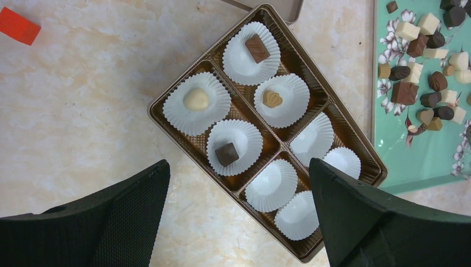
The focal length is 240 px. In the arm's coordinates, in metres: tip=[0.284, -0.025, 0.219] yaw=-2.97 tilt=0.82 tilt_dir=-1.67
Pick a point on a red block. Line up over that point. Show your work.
Red block: at (19, 26)
Spot straight below the gripper: (202, 136)
Gap right in the image ≈ -0.193 m
Gap up in the image ≈ 0.124 m
Image right, in the arm's axes = (cos(yaw), sin(yaw)) = (cos(-2.97), sin(-2.97)) = (-0.985, -0.171)
Image up, in the arm's axes = (-sin(yaw), cos(yaw)) = (0.171, -0.985)
Move = gap right * image right + gap up * image up = -0.193 * (-0.985, -0.171) + 0.124 * (0.171, -0.985) = (0.211, -0.089) m
Goal = tip + move = (0.284, -0.025) + (0.211, -0.089) = (0.495, -0.114) m
Length of the move = sqrt(0.211^2 + (-0.089)^2) = 0.229 m
Already lined up (within 0.02 m)? 0.229 >= 0.02, so no
